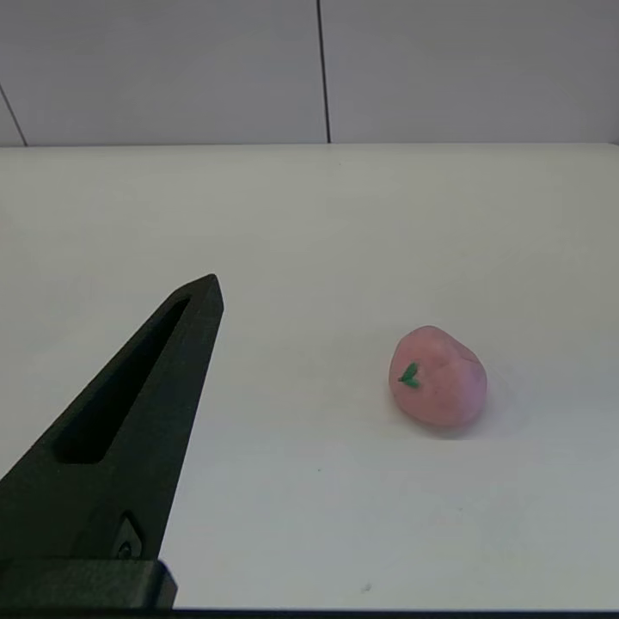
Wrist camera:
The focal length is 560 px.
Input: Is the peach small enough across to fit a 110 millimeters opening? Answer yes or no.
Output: yes
